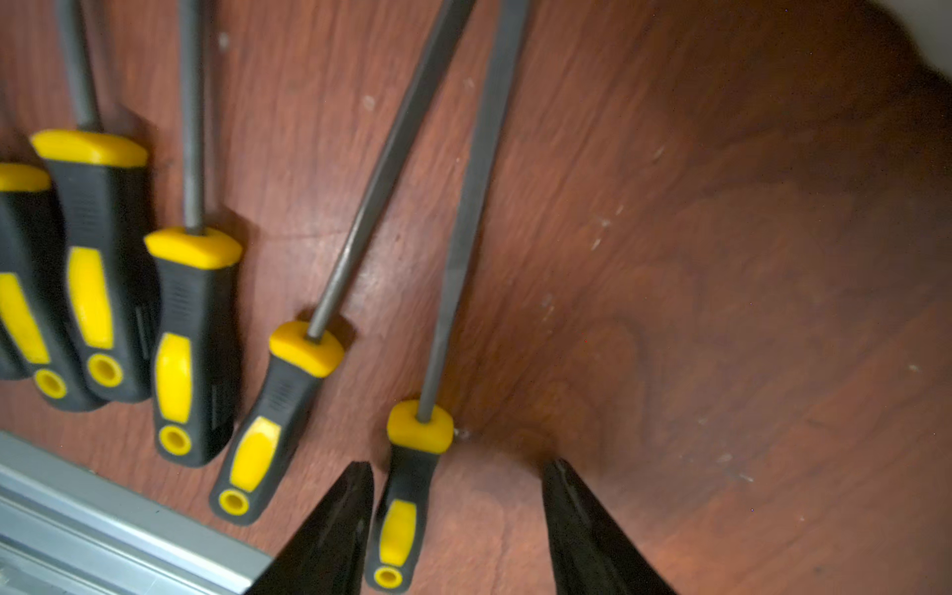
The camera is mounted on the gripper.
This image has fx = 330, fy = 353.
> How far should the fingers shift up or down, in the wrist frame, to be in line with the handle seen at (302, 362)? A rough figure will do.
4 centimeters up
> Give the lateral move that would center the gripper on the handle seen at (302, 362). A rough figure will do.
4 centimeters to the left
